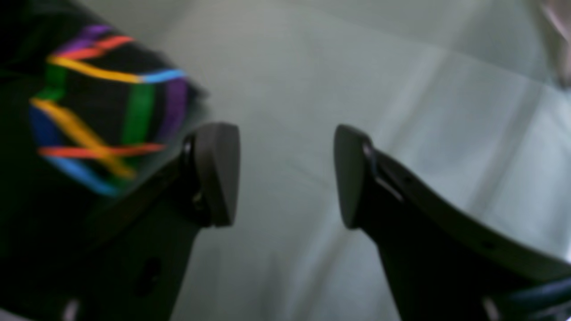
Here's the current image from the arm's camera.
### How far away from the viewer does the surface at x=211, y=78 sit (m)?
Its depth is about 0.219 meters.

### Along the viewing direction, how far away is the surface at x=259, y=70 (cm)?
23.0 centimeters or so.

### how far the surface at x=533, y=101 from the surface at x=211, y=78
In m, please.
Straight line: 0.397 meters.

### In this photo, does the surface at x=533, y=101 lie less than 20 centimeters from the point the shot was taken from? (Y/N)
N

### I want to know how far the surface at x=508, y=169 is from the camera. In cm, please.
The depth is 29.0 centimeters.

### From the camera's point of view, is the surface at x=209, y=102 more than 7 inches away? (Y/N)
Y

